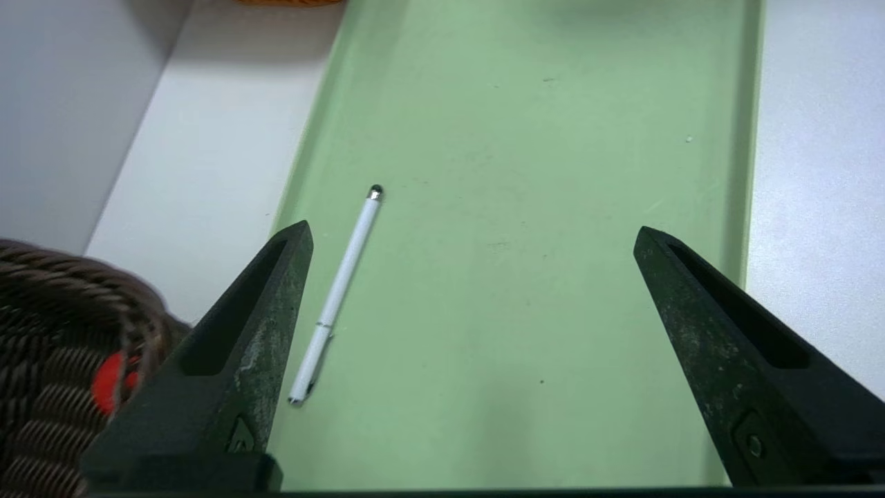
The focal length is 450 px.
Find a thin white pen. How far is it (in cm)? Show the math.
Location: (305, 377)
Edge pixels: (295, 403), (378, 184)
Apparent span = sqrt((378 - 295)**2 + (403 - 184)**2) = 234 px
True span ~ 14.0 cm
Distance = focal length * true span / apparent span = 450 * 14.0 / 234 = 26.9 cm
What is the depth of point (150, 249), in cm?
32.8
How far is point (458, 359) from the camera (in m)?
0.246
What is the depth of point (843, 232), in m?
0.218
